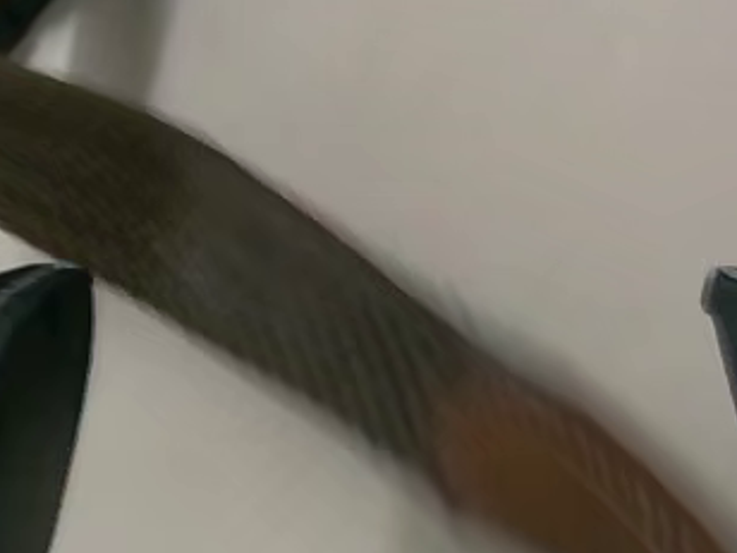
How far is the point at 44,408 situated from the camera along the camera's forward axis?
0.261 feet

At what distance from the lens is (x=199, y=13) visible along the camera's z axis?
0.605ft

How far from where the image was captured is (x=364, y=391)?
0.458 ft

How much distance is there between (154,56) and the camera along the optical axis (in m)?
0.186

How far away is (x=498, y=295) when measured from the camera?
0.476 ft

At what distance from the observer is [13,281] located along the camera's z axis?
3.22 inches

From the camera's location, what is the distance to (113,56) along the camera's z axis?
190mm

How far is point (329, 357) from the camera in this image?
0.458 feet
